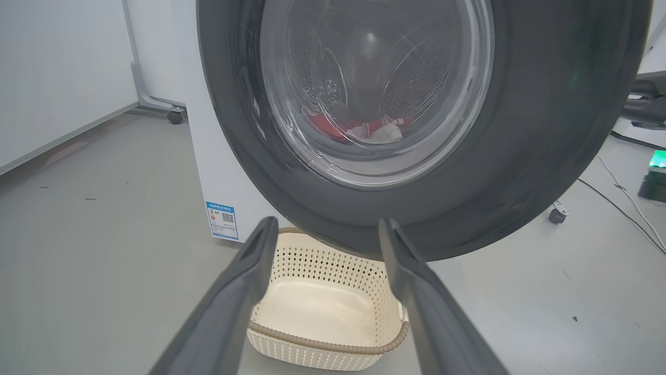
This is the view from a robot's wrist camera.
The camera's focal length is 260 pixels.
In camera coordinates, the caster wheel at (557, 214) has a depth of 0.981 metres.
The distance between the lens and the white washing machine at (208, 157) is 0.496 metres.
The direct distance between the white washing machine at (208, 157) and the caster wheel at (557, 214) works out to 1.237 metres.
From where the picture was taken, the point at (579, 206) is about 1.153 metres away.
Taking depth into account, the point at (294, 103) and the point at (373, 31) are 0.166 metres apart.
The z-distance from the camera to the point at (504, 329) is 0.587 metres.
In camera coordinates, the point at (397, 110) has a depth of 0.439 metres.
